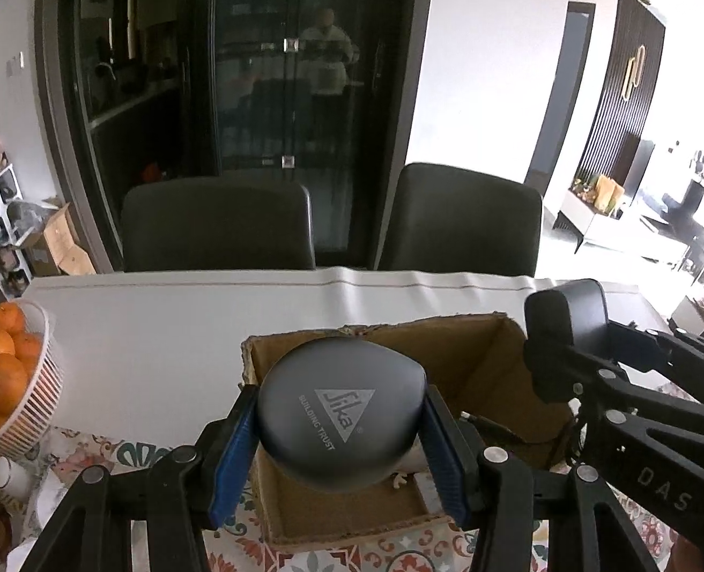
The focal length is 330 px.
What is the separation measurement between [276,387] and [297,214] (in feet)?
1.53

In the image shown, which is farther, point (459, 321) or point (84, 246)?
point (84, 246)

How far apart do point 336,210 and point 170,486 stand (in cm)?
152.9

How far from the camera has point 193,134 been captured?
46.04 inches

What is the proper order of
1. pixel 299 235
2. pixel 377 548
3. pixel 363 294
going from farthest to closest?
pixel 299 235 → pixel 363 294 → pixel 377 548

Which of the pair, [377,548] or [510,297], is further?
[510,297]

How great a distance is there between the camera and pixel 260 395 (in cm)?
9.5

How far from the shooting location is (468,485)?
0.210 ft

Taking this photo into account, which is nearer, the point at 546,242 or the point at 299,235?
the point at 299,235

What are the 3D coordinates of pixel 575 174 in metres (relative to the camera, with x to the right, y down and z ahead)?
(1.838, -0.947, 2.147)

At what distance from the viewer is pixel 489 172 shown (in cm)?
132.2

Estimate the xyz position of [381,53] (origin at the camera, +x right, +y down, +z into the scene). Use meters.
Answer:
(0.120, -0.886, 1.025)

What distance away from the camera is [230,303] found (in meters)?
0.46

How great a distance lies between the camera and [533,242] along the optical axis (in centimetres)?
71.4

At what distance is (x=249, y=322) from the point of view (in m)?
0.44

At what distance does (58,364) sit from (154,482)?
0.45 metres

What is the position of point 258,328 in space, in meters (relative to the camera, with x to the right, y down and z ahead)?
(-0.126, 0.057, 0.431)

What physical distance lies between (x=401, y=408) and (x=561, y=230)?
2.96 metres

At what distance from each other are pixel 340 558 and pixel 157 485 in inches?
10.79

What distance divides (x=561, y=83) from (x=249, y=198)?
148.31 inches

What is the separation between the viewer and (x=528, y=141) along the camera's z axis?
1218 mm

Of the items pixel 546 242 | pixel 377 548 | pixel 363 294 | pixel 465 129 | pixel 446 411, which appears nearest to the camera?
pixel 446 411

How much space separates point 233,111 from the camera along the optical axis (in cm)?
114.0
